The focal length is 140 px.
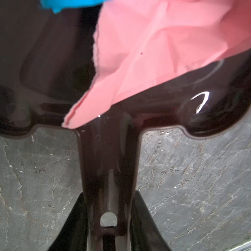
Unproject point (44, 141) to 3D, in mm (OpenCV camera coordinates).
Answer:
(-66, 12, 111)

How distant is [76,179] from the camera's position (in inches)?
5.28

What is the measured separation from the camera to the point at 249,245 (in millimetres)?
216

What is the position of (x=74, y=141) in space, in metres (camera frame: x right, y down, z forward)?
(-0.041, 0.012, 0.113)

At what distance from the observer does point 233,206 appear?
170 millimetres

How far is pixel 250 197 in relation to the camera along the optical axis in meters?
0.164

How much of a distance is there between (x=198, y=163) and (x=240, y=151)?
3.3cm

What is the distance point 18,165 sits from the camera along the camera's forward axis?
0.121 m

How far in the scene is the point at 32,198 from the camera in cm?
14.4

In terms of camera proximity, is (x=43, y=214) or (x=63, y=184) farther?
(x=43, y=214)

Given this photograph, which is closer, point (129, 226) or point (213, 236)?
point (129, 226)

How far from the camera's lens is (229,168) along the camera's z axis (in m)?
0.141

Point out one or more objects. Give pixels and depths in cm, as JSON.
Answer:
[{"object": "pink scrap", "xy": [160, 53], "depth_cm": 5.8}]

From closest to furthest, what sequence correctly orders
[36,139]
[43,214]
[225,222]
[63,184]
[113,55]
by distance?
1. [113,55]
2. [36,139]
3. [63,184]
4. [43,214]
5. [225,222]

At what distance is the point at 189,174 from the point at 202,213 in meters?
0.063

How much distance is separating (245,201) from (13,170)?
23.1 cm

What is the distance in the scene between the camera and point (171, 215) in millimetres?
172

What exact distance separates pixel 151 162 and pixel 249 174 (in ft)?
0.300
